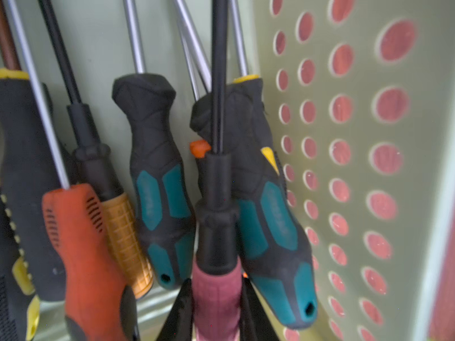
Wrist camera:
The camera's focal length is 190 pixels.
(1) how much do we translate the arm in the plane at right angles to the fingers to target the black shaft seen at [50, 20]
Solution: Left: 0.07 metres and up: 0.11 metres.
(2) how far left right up down to get on the long-shafted screwdriver seen at [92, 153]
Solution: Left: 0.06 metres and up: 0.06 metres.
(3) How far in the gripper's pointing direction does the black shaft seen at [50, 20] lie beyond the fingertips?
Solution: Around 0.03 metres.
